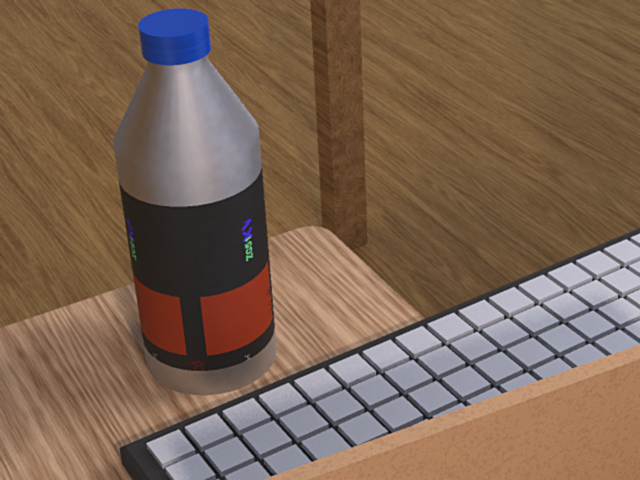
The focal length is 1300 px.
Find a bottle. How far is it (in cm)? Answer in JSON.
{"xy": [195, 215], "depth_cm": 56.8}
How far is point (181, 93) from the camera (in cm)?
55.3
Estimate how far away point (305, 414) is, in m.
0.583
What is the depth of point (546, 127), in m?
2.476
